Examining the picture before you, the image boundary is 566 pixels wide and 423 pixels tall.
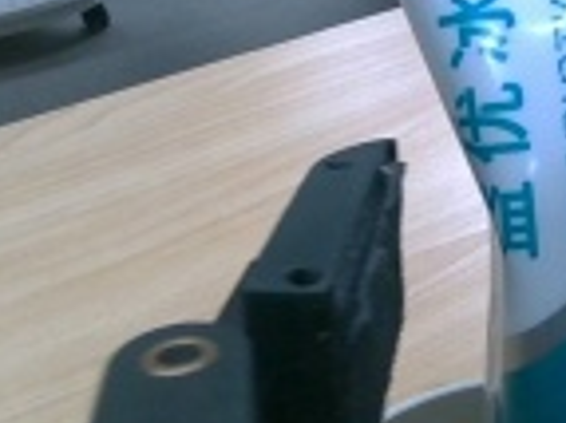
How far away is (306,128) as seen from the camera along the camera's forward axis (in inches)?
14.91

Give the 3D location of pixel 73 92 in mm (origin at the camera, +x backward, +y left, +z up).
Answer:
(-1632, 357, 213)

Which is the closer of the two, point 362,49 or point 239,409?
point 239,409

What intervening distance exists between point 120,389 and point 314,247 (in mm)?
20

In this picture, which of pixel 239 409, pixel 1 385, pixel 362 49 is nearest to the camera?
pixel 239 409

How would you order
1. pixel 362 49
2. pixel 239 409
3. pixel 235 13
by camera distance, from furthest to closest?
pixel 235 13 → pixel 362 49 → pixel 239 409

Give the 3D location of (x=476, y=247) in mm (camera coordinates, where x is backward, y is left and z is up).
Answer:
(-300, -69, -13)

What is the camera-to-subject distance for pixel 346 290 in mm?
75

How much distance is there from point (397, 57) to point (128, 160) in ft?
0.434

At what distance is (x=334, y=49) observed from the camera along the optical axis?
43.1cm

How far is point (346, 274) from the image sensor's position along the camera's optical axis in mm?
76

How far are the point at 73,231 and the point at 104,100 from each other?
9.7cm

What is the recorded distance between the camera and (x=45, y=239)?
0.350 metres

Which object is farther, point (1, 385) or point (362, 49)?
point (362, 49)

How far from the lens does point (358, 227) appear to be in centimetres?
8.3

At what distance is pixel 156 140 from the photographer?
0.392 metres

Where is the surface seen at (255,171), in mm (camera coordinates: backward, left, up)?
(-359, 9, 16)

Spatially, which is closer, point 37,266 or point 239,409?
point 239,409

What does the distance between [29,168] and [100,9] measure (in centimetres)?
152.5

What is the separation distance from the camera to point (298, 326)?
0.073 metres

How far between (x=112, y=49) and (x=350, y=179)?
67.62 inches

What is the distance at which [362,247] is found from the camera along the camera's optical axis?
0.081 meters

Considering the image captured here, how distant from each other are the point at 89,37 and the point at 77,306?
1569mm
